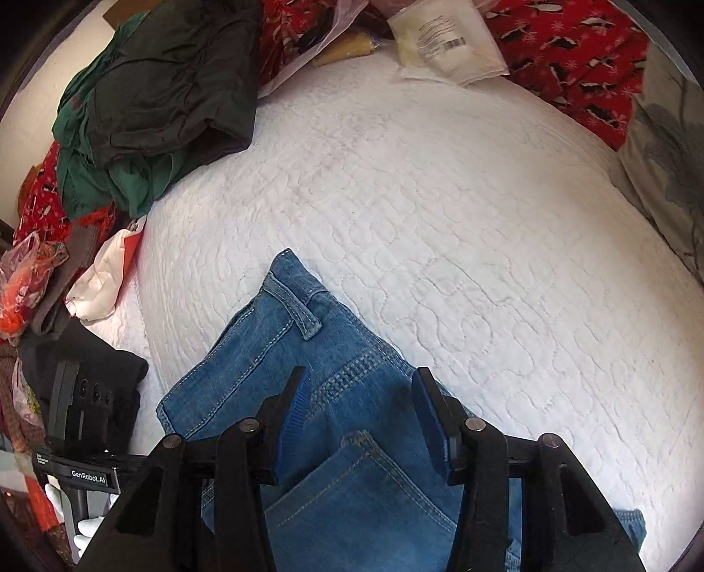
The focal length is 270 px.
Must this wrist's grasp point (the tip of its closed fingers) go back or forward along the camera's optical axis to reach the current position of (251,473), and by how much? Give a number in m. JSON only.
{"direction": "back", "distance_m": 0.073}

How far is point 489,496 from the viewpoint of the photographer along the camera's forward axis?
4.6 centimetres

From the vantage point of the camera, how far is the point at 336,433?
0.128 meters

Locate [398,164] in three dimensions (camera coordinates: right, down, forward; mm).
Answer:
(35, -122, 216)

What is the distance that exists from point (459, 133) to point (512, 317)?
0.605 ft

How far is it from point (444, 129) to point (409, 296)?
0.182 meters

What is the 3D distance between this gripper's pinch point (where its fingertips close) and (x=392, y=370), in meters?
0.018

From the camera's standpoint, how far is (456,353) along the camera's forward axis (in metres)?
0.157

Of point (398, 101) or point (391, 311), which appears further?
point (398, 101)

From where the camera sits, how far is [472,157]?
20.1 cm

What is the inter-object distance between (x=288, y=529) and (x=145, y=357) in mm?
332

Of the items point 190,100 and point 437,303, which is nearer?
point 437,303

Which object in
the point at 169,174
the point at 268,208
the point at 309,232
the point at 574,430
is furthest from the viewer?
the point at 169,174

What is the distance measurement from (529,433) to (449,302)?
102 mm

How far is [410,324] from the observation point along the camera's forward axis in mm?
170

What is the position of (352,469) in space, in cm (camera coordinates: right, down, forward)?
(-0.3, 8.6, 12.1)

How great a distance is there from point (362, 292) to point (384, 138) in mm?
166

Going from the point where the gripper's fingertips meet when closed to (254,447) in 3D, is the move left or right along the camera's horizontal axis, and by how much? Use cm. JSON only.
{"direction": "left", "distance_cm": 3.3}

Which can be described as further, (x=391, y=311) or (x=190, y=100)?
(x=190, y=100)

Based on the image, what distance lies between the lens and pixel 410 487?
0.379ft

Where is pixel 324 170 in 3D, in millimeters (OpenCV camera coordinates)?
(-33, -127, 237)

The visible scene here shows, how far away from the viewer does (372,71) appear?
11.67 inches

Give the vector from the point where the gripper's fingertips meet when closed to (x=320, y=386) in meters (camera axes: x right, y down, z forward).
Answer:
(-0.021, 0.008, 0.009)

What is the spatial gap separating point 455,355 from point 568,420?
93 millimetres

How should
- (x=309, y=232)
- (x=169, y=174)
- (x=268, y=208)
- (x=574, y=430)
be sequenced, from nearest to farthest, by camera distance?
(x=574, y=430)
(x=309, y=232)
(x=268, y=208)
(x=169, y=174)

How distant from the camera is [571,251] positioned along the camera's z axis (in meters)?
0.153

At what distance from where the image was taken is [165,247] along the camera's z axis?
29.4 centimetres
